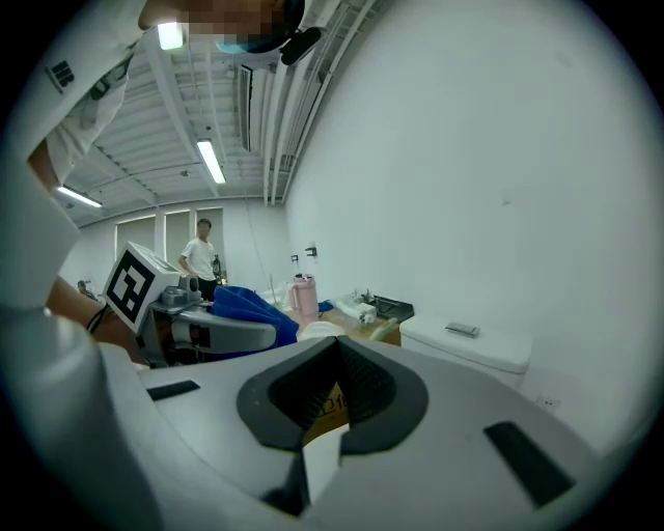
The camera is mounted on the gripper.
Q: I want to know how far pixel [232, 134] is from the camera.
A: 173.0 centimeters
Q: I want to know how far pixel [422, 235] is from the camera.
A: 57.6 centimeters
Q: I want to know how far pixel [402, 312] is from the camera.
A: 68.4 centimeters
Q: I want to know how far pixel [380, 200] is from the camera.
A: 78.1 centimeters
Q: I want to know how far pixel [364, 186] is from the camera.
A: 88.7 centimeters
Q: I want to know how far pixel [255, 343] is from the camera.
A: 13.6 centimeters
